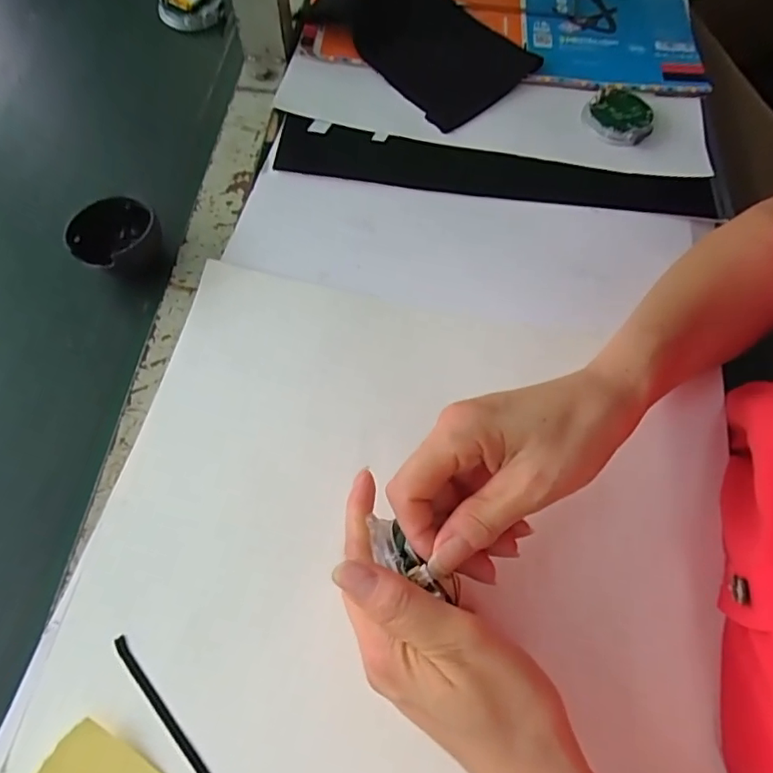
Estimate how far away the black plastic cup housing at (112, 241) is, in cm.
37.6
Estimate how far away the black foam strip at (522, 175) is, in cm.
41.7
